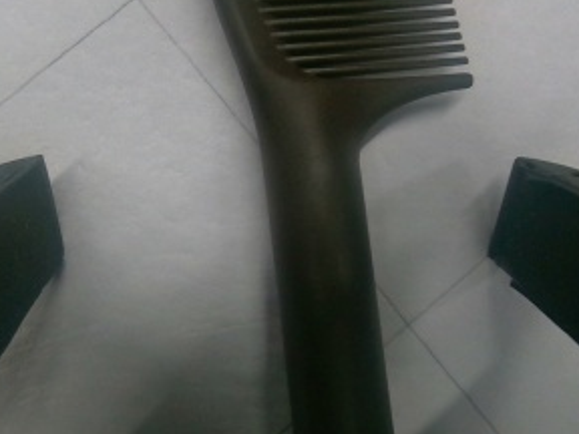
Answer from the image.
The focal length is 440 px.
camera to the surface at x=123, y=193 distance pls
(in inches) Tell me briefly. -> Close to 3.6 inches.
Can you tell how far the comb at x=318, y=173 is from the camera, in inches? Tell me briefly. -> Close to 3.2 inches.
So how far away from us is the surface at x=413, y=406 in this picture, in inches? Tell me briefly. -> Maybe 3.9 inches.
